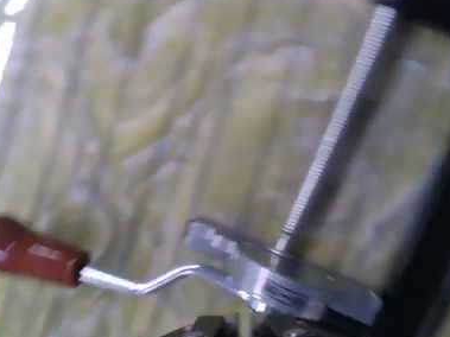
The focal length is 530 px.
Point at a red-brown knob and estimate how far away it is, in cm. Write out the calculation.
Location: (26, 252)
Edge pixels: (24, 275), (40, 236)
Apparent size = sqrt((40 - 24)^2 + (275 - 236)^2) = 42 px
True size: about 3.0 cm
Distance from the camera = focal length * true size / apparent size = 530 * 3.0 / 42 = 37.9 cm
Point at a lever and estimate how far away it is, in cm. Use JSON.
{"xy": [102, 278], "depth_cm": 39.7}
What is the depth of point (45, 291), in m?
0.441
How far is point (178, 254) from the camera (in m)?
0.429
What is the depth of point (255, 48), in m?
0.411
